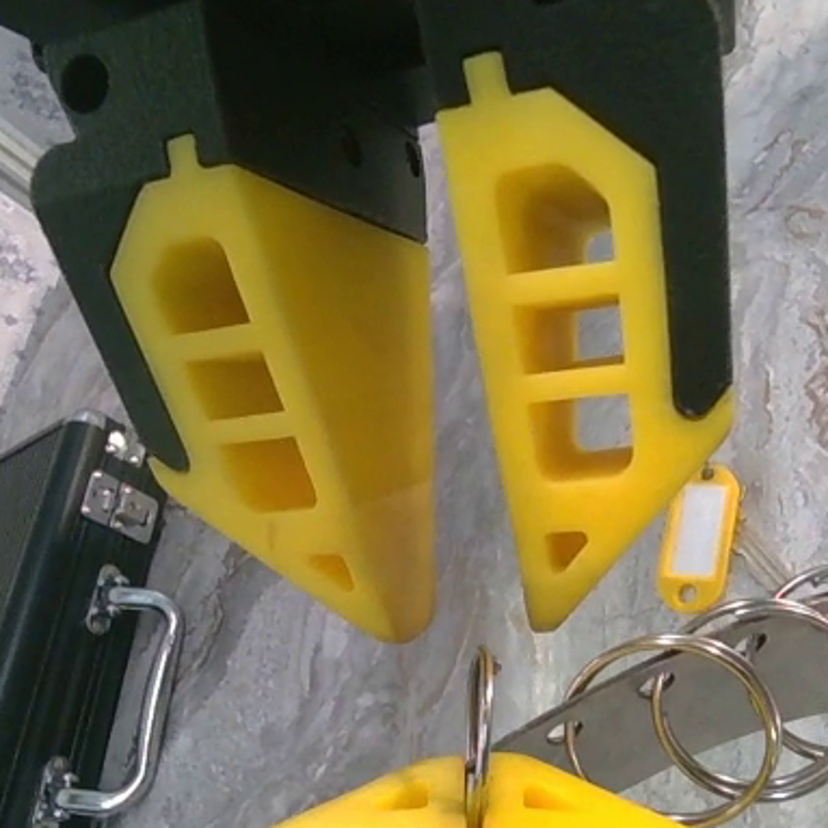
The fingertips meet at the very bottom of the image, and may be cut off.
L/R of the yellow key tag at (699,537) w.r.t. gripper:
Right
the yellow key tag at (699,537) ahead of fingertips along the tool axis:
16.5 cm
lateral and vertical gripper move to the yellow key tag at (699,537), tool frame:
Right by 7.2 cm, down by 5.6 cm
